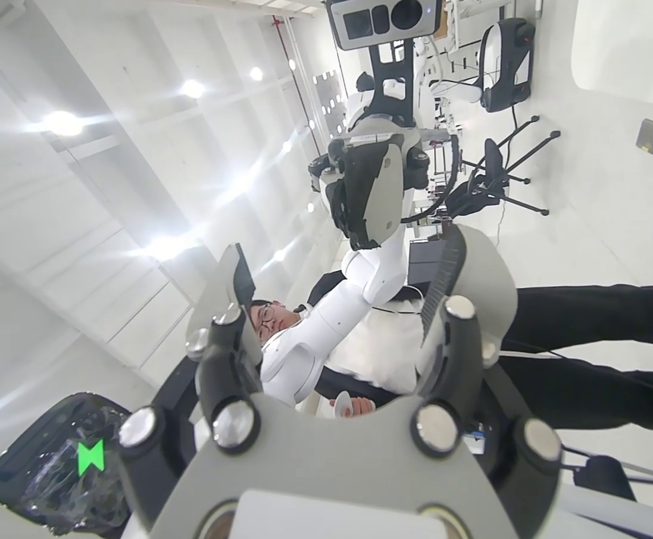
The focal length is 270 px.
Quick one: depth of the point at column 88, row 477 in centimeters? Answer: 47
Guess how far the point at column 569, row 321 is from the lens. Give it in centimeters. Answer: 66
How far is the point at column 270, row 254 from where the picture was taken in centimeters? Answer: 595
